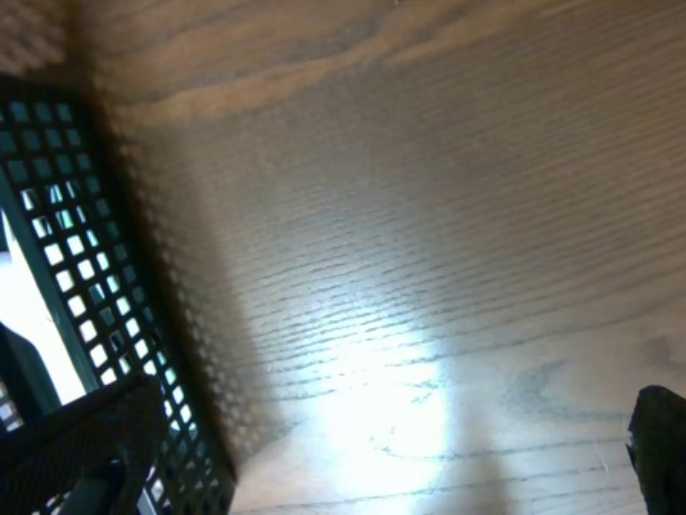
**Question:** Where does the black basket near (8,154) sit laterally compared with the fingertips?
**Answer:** Left 15 centimeters.

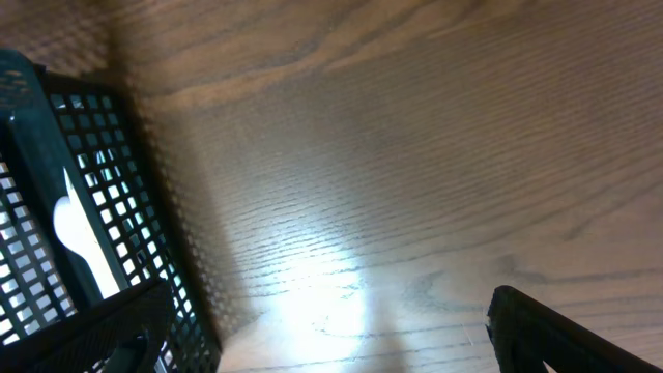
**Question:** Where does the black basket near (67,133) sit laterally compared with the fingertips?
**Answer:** Left 15 centimeters.

